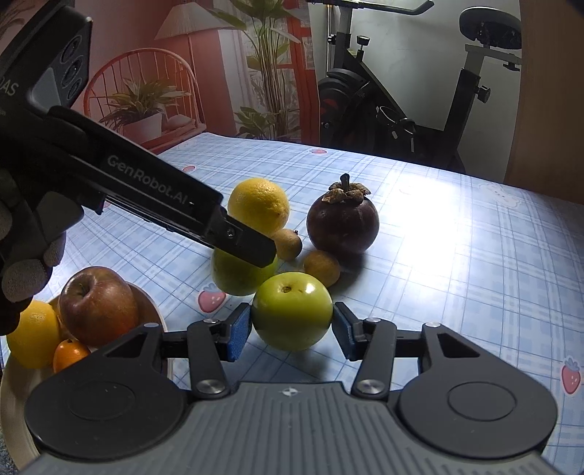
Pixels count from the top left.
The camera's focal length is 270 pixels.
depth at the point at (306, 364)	16 centimetres.
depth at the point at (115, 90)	64 centimetres.
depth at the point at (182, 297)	21 centimetres.
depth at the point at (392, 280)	20 centimetres.
